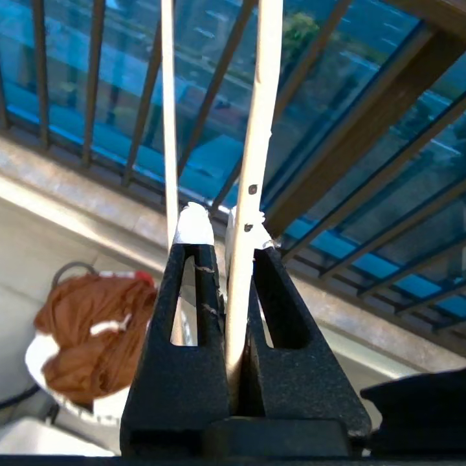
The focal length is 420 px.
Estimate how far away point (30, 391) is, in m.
1.202
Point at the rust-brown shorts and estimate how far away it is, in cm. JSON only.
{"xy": [90, 336], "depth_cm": 91.7}
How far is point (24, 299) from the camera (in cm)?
132.8
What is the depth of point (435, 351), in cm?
125.9
